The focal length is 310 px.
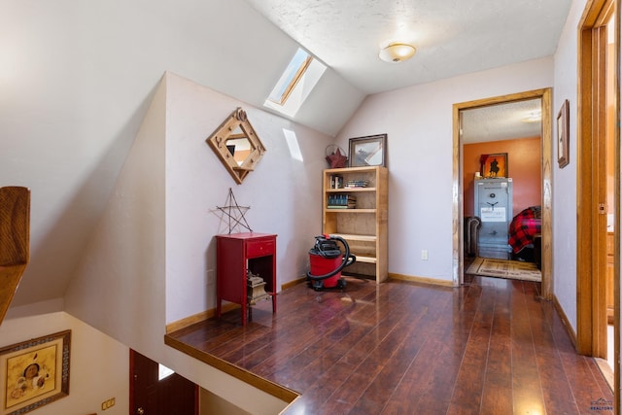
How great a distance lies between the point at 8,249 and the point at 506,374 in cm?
224

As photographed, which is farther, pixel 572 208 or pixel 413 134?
pixel 413 134

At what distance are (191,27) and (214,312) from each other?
231 centimetres

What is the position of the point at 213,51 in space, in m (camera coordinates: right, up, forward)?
(-0.79, 1.27, 2.50)

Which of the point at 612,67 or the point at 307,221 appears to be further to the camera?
the point at 307,221

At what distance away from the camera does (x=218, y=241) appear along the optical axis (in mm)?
2719

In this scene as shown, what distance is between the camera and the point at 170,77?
2.39m

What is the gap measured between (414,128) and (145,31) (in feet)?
10.2

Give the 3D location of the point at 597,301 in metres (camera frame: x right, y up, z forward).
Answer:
(1.80, -0.59, 1.93)

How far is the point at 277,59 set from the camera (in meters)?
2.98

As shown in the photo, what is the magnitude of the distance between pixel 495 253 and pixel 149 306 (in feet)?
20.2

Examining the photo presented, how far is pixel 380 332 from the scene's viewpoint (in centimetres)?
236

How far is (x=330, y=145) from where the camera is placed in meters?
4.53

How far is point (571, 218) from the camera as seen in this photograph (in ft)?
7.55

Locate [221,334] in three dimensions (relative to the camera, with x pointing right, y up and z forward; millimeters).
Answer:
(-684, -968, 2344)

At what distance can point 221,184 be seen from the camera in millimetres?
2824

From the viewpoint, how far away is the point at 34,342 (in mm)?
3381

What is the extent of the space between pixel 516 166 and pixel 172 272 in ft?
22.6

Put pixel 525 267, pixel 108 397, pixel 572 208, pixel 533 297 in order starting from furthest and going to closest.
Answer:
pixel 525 267, pixel 108 397, pixel 533 297, pixel 572 208

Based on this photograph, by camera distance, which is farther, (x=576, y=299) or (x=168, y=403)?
(x=168, y=403)

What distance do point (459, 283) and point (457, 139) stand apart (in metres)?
1.73

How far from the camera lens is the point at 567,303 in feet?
8.09

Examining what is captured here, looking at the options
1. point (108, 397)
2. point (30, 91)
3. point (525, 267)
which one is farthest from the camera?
point (525, 267)
